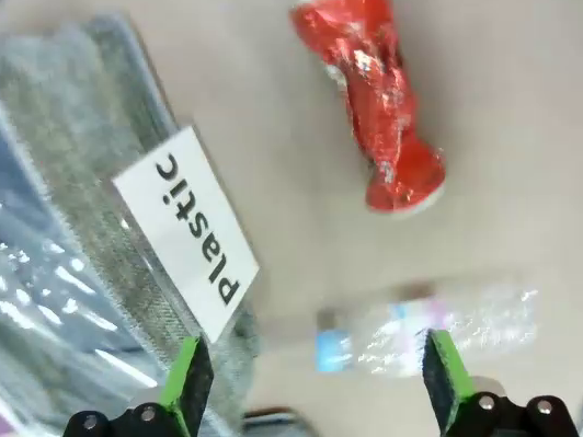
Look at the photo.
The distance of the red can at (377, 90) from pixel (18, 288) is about 32.4 cm.
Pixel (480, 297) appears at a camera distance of 27.9 cm.
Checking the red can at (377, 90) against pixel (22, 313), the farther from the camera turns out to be pixel (22, 313).
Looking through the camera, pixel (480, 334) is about 25.4 cm away.
